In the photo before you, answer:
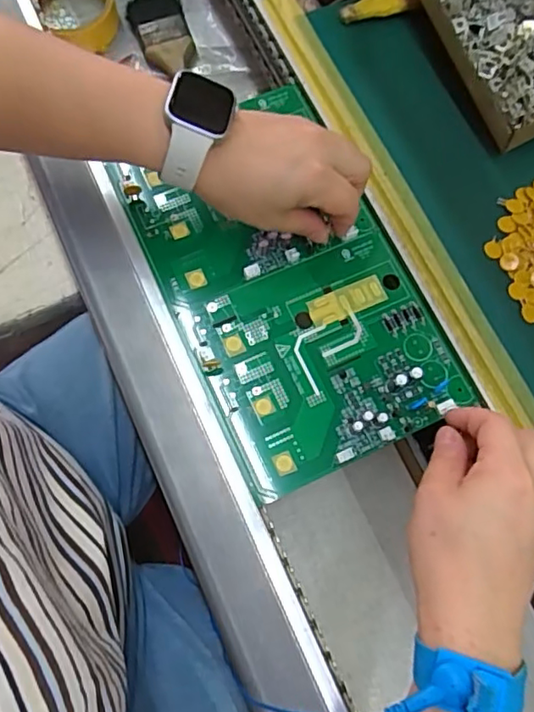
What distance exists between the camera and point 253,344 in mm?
387

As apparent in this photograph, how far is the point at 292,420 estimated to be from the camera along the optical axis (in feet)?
1.22

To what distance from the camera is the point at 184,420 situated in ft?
1.17

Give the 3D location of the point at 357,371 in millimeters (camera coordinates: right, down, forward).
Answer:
(61, 11, 384)

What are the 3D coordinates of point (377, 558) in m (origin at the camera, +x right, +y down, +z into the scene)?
(0.088, 0.160, 0.452)

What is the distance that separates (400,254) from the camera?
1.333ft

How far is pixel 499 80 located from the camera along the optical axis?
1.347ft

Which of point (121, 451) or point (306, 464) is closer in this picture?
point (306, 464)

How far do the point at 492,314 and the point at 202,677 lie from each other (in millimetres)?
358

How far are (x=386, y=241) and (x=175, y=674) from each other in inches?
14.71

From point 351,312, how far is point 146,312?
140 mm

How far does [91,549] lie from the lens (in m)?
0.38

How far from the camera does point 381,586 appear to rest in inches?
17.56

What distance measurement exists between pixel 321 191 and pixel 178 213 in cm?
12.2

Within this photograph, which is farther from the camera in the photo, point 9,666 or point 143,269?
point 143,269

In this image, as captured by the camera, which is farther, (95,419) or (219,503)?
(95,419)

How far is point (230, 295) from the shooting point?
39.5 cm

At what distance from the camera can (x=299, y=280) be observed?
0.40 metres

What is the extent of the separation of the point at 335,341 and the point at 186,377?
104mm

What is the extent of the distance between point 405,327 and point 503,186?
5.28 inches

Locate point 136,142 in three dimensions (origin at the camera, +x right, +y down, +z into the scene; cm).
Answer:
(-7.3, -11.9, 31.9)

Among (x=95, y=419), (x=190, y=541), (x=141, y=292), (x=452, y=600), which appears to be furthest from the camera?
(x=95, y=419)

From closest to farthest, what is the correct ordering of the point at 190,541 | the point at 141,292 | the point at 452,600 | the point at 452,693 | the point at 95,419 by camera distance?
the point at 452,693
the point at 452,600
the point at 190,541
the point at 141,292
the point at 95,419
